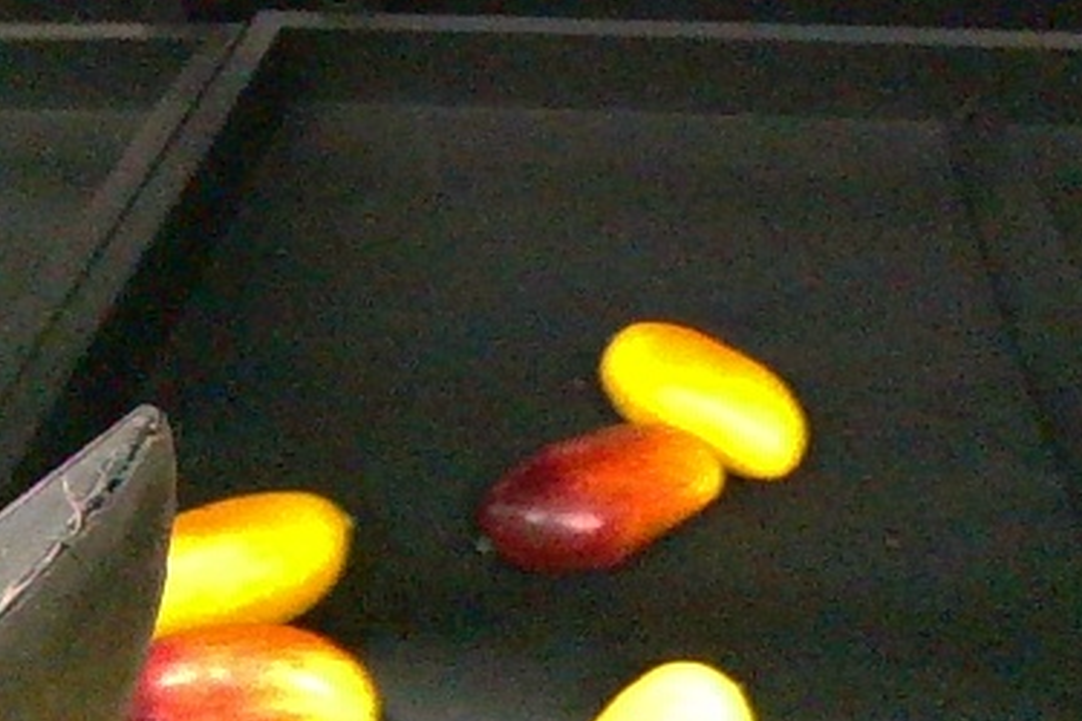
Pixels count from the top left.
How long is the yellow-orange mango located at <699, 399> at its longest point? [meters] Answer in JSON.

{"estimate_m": 0.120}

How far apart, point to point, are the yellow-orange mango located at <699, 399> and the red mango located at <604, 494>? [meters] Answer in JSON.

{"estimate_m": 0.088}

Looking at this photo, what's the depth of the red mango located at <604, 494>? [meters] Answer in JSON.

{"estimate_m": 0.541}

